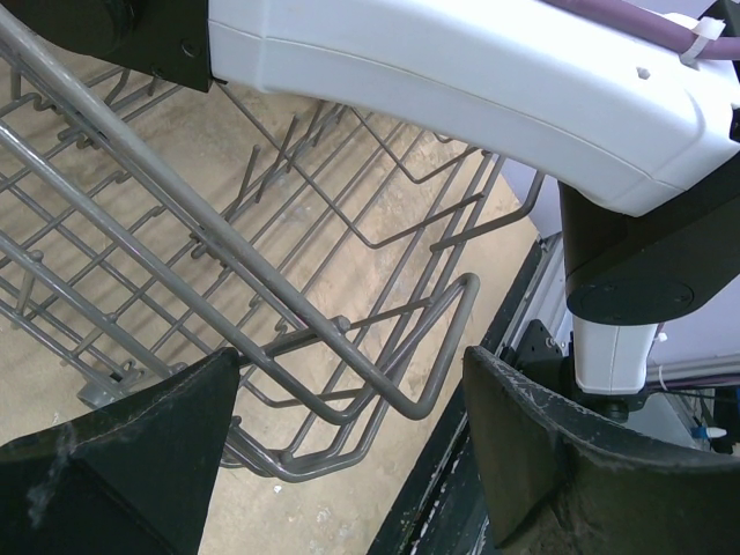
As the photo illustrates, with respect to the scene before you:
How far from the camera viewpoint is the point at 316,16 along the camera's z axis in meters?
0.135

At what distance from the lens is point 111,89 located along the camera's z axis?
324mm

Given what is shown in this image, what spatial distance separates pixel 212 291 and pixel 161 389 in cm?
23.9

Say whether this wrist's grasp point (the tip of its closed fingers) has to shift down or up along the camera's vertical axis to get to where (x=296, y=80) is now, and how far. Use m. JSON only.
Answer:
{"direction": "up", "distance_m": 0.094}

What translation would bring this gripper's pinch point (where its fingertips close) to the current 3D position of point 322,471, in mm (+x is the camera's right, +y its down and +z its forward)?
(-15, 58, 47)

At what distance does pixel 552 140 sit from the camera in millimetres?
168

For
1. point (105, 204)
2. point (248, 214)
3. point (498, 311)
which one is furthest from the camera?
point (498, 311)

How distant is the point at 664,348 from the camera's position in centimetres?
73.9

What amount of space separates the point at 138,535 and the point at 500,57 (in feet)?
0.519

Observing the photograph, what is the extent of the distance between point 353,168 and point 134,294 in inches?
10.13

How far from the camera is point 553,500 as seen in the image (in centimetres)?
7.5

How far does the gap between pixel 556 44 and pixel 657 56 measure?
4.3 centimetres

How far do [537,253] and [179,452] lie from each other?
2.132 ft

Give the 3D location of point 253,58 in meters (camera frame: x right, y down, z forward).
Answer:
(-0.040, -0.073, 0.146)

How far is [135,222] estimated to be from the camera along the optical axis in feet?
1.016

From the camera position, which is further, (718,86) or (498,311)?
(498,311)

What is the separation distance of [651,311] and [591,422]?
19.1 cm

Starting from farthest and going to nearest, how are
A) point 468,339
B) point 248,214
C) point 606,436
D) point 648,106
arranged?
point 468,339 → point 248,214 → point 648,106 → point 606,436

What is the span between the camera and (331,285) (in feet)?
1.350

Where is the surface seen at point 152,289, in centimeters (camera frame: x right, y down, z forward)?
(-15.3, 0.6, 30.7)

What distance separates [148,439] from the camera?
8.6 cm

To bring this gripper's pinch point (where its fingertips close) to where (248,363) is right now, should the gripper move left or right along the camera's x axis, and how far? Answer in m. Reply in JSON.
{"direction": "left", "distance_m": 0.034}

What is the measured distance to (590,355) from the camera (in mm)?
361

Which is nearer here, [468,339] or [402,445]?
[402,445]

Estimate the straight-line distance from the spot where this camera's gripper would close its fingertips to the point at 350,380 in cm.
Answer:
25.8

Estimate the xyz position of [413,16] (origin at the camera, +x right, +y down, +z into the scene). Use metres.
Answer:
(0.011, -0.080, 0.135)

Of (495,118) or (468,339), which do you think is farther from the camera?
(468,339)
